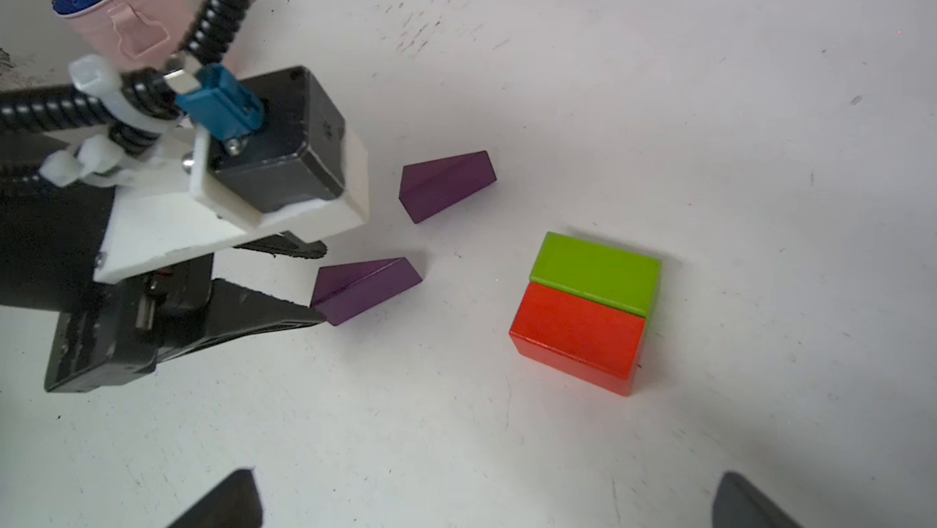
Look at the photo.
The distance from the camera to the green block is 23.5 centimeters.
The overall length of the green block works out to 6.1 centimeters.
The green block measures 2.9 centimeters across.
